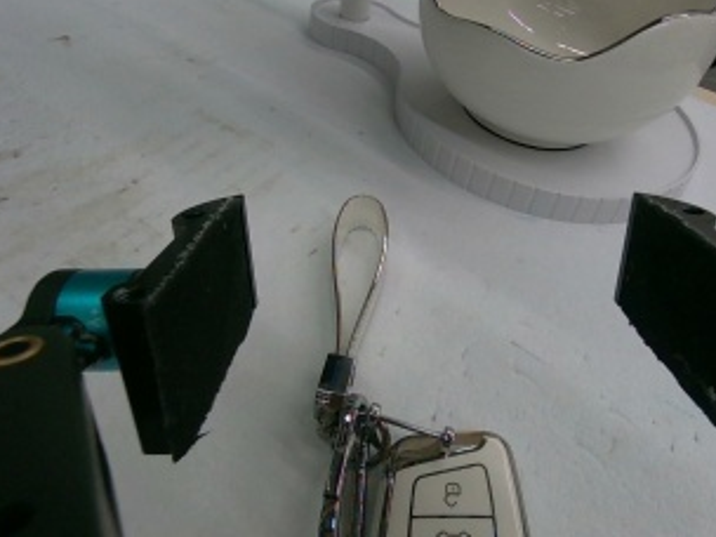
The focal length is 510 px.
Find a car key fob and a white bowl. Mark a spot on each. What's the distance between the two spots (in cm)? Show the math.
Car key fob: at (453, 488), depth ≈ 12.8 cm
White bowl: at (592, 83), depth ≈ 19.6 cm
Gap across the image ≈ 13.9 cm
Depth gap = 19.6 − 12.8 = 6.8 cm
Distance = √(gap across the image² + depth gap²) = √(13.9² + 6.8²) = 15.5 cm
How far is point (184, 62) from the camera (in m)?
0.290
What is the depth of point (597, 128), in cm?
21.6
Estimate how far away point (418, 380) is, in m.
0.166
